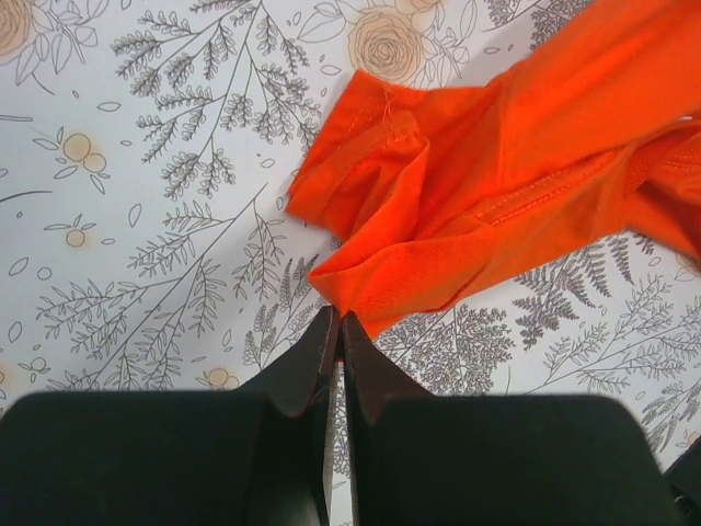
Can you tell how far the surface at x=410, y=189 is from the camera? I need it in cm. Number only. 16.4
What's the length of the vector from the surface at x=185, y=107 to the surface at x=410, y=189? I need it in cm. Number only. 11.8
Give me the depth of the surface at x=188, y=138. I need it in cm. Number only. 20.7
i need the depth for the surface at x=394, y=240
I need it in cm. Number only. 16.1
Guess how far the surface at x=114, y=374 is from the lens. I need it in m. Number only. 0.216
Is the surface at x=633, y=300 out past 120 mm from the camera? Yep
